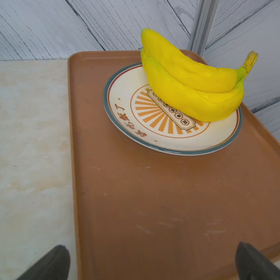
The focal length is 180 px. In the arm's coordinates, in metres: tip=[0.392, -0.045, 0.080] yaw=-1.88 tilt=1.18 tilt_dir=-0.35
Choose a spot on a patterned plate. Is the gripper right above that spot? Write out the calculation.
Patterned plate: at (151, 132)
Going straight down, the gripper lands at: (152, 266)
Error right in the image ≈ -0.005 m
Error up in the image ≈ 0.130 m
Image right, in the arm's axes = (cos(yaw), sin(yaw)) = (cos(-1.88), sin(-1.88)) = (-0.304, -0.953)
Image up, in the arm's axes = (-sin(yaw), cos(yaw)) = (0.953, -0.304)
Move = error right * image right + error up * image up = -0.005 * (-0.304, -0.953) + 0.130 * (0.953, -0.304) = (0.125, -0.035) m
Goal = tip + move = (0.392, -0.045) + (0.125, -0.035) = (0.517, -0.080) m
Distance to move = sqrt(0.125^2 + (-0.035)^2) = 0.130 m
Lined up (within 0.02 m)? 0.130 >= 0.02, so no
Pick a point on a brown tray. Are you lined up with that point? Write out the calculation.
Brown tray: at (177, 211)
Going straight down, the gripper lands at: (152, 266)
Error right in the image ≈ 0.025 m
Error up in the image ≈ 0.044 m
Image right, in the arm's axes = (cos(yaw), sin(yaw)) = (cos(-1.88), sin(-1.88)) = (-0.304, -0.953)
Image up, in the arm's axes = (-sin(yaw), cos(yaw)) = (0.953, -0.304)
Move = error right * image right + error up * image up = 0.025 * (-0.304, -0.953) + 0.044 * (0.953, -0.304) = (0.034, -0.037) m
Goal = tip + move = (0.392, -0.045) + (0.034, -0.037) = (0.426, -0.082) m
Distance to move = sqrt(0.034^2 + (-0.037)^2) = 0.050 m
Lined up (within 0.02 m)? 0.050 >= 0.02, so no
